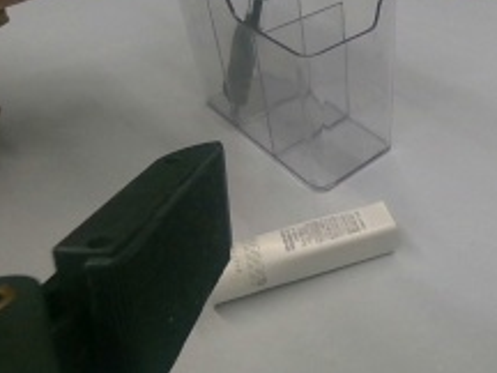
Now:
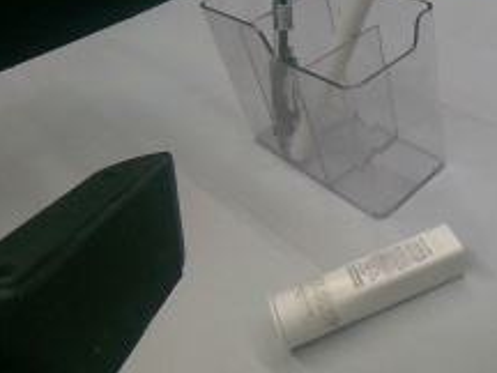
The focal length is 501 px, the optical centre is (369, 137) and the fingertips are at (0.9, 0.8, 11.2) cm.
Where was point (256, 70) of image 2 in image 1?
[215, 29]
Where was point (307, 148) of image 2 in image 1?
[257, 116]
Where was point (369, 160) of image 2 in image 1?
[317, 135]
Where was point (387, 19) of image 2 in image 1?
out of view
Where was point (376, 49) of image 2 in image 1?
[337, 24]
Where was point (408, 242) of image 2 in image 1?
[343, 215]
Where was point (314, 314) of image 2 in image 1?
[242, 272]
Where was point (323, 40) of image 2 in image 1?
[286, 7]
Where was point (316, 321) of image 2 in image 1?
[243, 279]
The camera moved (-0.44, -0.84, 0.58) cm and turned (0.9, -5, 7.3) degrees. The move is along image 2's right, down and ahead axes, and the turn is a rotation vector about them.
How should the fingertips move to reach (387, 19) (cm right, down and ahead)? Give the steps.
Same point in image 1: out of view, so can't triangulate
Depth ~ 26.4 cm
Right of the camera = (x - centre x) * depth / focal length = (387 - 369) * 26.4 / 501 = 0.9 cm
Down from the camera = (y - centre y) * depth / focal length = (19 - 137) * 26.4 / 501 = -6.2 cm
From the fingertips = (right, down, depth) - fingertips = (0.9, -6.2, 26.4) - (0.9, 0.8, 11.2) = (0.0, -7.0, 15.2) cm
Between the fingers? no
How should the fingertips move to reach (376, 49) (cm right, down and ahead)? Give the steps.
Same point in image 1: (337, 24)
Lens distortion: small, but the parallax is too slight for a reliable depth
Depth ~ 27.6 cm
Right of the camera = (x - centre x) * depth / focal length = (376 - 369) * 27.6 / 501 = 0.4 cm
Down from the camera = (y - centre y) * depth / focal length = (49 - 137) * 27.6 / 501 = -4.8 cm
From the fingertips = (right, down, depth) - fingertips = (0.4, -4.8, 27.6) - (0.9, 0.8, 11.2) = (-0.5, -5.6, 16.4) cm
Between the fingers? no
